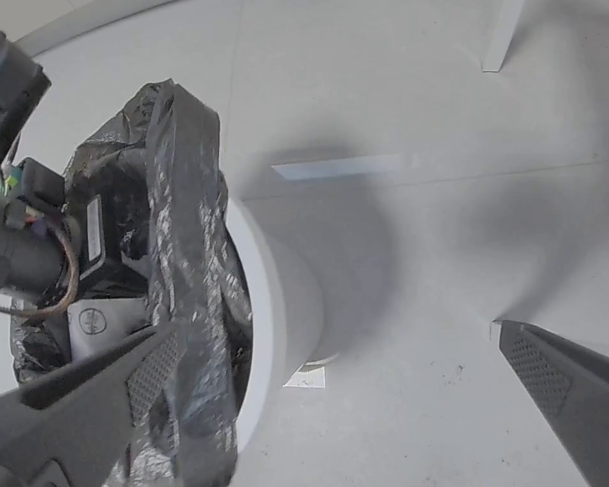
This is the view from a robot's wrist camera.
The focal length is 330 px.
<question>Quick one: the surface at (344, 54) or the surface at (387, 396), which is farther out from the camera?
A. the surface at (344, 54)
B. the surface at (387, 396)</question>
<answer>A. the surface at (344, 54)</answer>
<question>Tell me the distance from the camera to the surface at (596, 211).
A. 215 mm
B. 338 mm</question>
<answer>B. 338 mm</answer>
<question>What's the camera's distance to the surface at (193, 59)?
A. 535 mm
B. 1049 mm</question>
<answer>A. 535 mm</answer>
